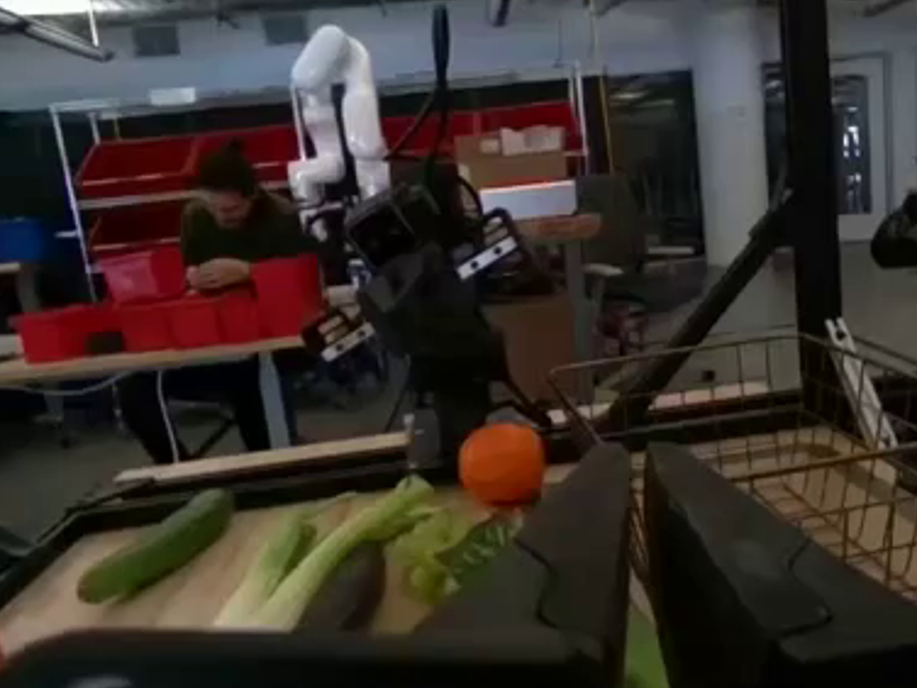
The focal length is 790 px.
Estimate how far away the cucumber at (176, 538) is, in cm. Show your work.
Real size ≈ 14.3 cm
Edge pixels: (85, 601), (230, 502)
Size in pixels = √((230 − 85)² + (601 − 502)²) = 176 px
Distance from the camera = focal length × real size ÷ size in pixels = 790 × 14.3 ÷ 176 = 64.2 cm
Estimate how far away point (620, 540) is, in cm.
7.7
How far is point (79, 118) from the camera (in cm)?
476.3
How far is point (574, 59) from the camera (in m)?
5.278
